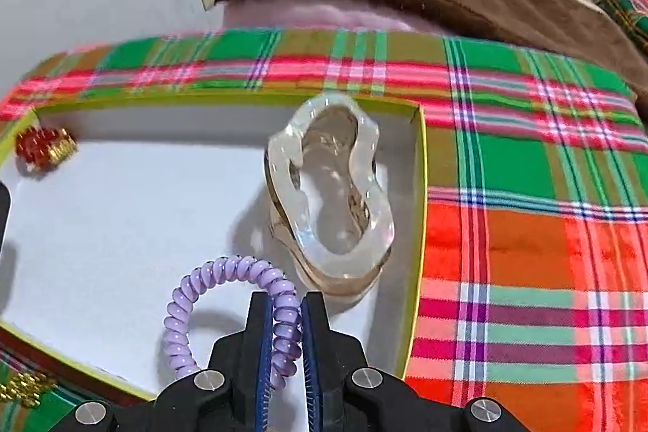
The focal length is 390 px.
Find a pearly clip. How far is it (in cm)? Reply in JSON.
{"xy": [328, 120], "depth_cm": 16.8}
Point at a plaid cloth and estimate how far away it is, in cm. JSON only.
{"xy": [554, 306], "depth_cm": 13.1}
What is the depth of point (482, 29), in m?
0.285
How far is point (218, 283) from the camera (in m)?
0.130
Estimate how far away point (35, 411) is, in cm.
14.0
